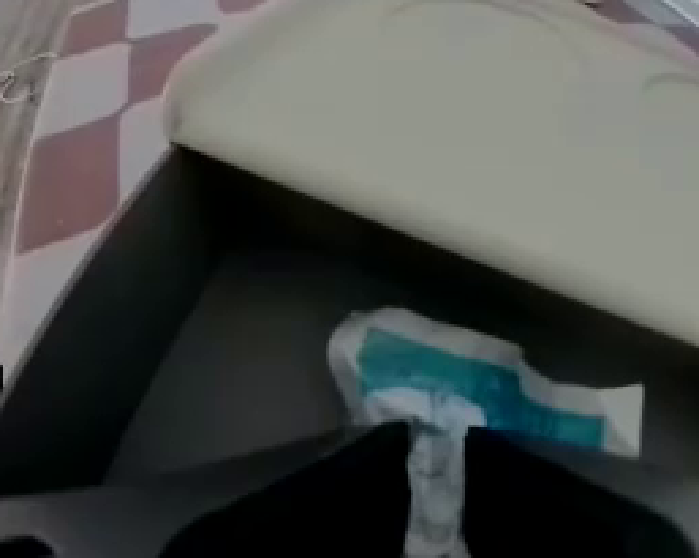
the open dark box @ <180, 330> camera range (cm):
15.2
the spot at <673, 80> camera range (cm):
11.9
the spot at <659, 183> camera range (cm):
9.3
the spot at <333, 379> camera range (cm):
14.0
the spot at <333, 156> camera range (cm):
10.1
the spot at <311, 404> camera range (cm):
13.6
